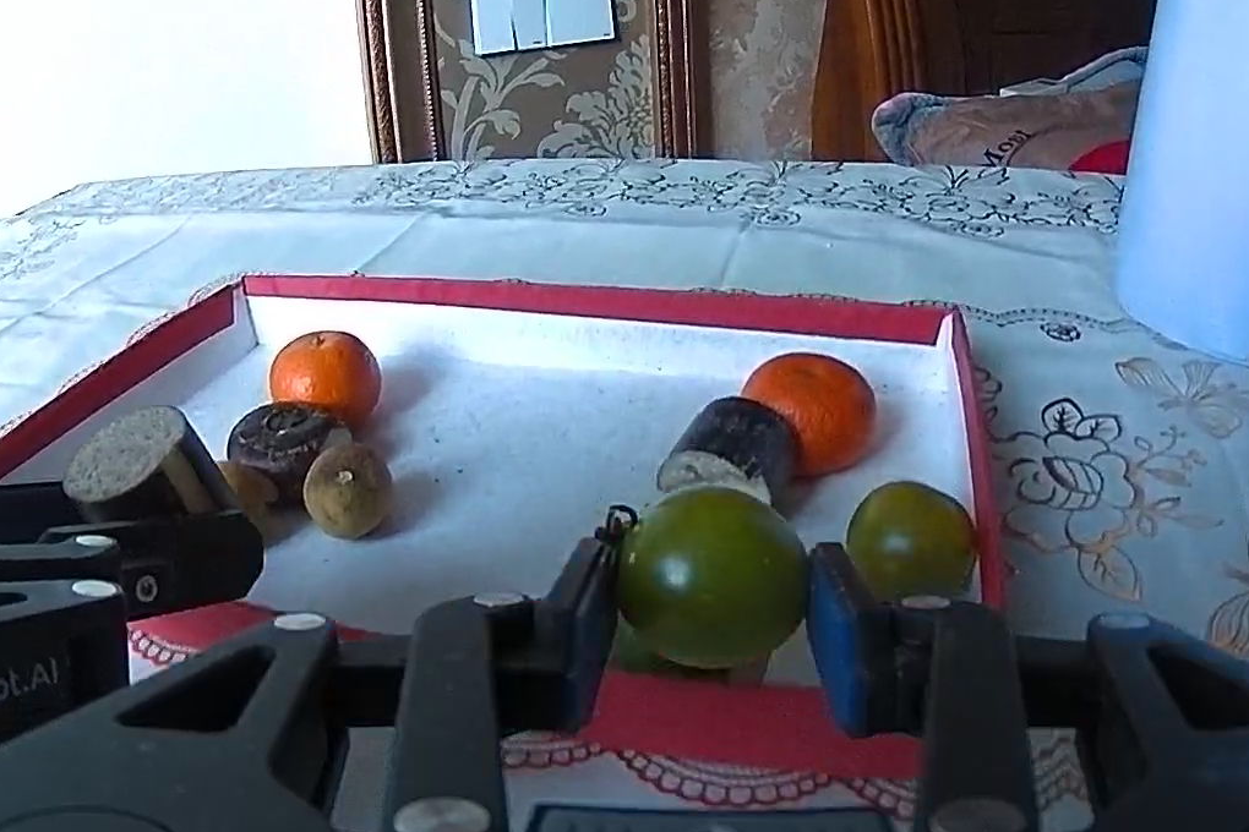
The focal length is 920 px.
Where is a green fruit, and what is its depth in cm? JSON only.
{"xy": [713, 570], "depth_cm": 13.1}
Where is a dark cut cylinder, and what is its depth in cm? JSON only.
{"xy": [148, 466], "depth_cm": 15.1}
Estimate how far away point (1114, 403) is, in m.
0.33
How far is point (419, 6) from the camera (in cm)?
91.2
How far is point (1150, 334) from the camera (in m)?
0.38
